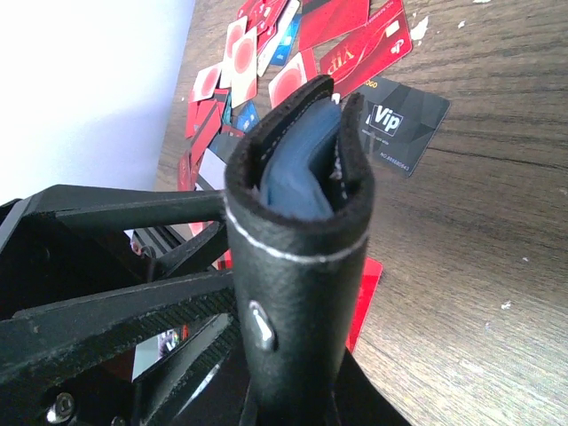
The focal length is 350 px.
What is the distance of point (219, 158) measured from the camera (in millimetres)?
421

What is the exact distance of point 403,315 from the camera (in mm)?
220

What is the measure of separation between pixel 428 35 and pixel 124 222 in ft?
0.74

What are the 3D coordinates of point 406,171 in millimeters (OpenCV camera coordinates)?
(83, -28, 232)

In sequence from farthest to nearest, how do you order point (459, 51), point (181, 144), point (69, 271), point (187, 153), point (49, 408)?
point (181, 144) > point (187, 153) > point (459, 51) > point (69, 271) > point (49, 408)

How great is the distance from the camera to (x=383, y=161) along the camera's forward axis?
0.812 ft

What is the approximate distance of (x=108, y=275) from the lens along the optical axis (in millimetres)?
142

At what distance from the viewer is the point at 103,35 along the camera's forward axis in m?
0.60

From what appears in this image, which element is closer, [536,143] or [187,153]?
[536,143]

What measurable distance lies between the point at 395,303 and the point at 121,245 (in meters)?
0.17

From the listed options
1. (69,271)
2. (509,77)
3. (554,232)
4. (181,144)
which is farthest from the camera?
(181,144)

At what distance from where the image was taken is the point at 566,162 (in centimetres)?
16.4

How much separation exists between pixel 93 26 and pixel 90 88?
0.335ft

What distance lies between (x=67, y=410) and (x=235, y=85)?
1.319 ft

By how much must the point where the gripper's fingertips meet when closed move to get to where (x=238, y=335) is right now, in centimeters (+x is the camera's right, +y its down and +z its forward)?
(-1.5, 0.3, 1.0)

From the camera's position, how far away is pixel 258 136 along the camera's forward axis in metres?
0.06

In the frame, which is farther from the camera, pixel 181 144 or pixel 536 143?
pixel 181 144

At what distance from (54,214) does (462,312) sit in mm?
203

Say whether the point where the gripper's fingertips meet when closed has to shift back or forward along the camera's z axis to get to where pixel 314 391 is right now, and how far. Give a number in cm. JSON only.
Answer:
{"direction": "back", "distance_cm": 4.5}

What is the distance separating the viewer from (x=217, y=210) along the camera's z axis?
0.13 meters

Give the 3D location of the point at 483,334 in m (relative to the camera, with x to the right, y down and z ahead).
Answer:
(0.107, 0.064, 0.182)

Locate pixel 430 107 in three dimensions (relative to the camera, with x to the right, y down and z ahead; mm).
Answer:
(96, -68, 223)

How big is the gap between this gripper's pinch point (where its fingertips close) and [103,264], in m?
0.09

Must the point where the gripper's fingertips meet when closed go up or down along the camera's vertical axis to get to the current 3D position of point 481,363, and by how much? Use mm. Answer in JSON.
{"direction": "down", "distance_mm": 45}

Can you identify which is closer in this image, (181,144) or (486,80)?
(486,80)

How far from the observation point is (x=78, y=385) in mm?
100

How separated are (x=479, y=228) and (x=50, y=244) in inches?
8.10
